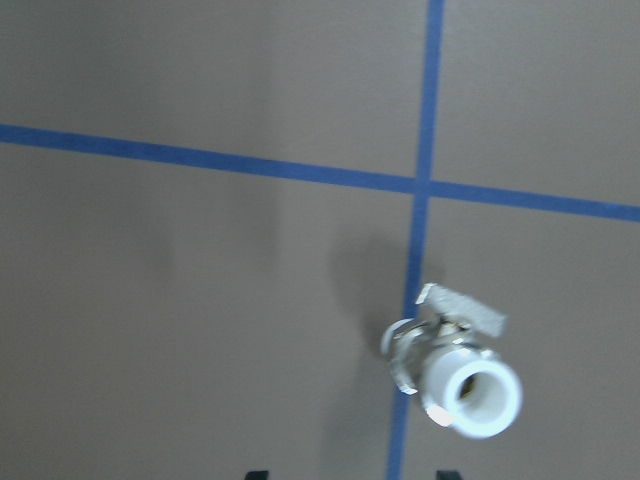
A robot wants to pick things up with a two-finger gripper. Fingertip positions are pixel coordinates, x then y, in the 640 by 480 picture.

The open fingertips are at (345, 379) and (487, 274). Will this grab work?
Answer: No

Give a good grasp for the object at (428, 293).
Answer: [[380, 346], [521, 383]]

